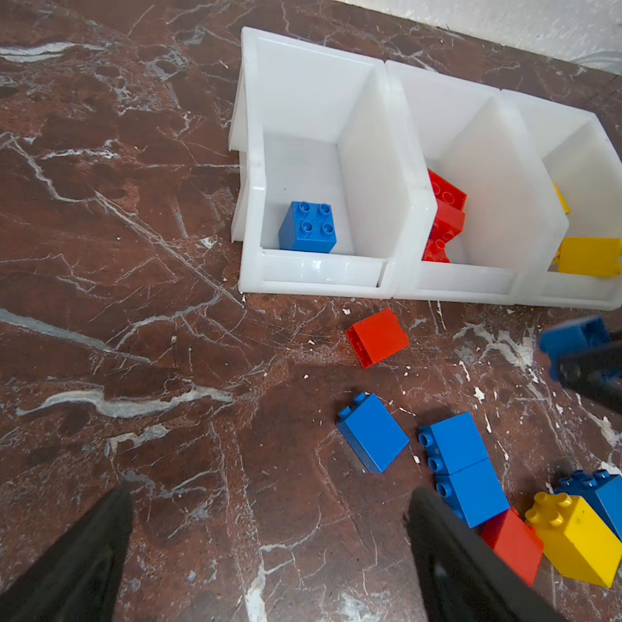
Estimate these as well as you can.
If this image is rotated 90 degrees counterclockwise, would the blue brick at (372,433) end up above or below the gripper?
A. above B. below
A. above

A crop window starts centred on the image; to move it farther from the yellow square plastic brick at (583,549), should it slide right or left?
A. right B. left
B. left

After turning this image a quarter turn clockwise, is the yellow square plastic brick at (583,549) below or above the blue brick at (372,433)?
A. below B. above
A. below

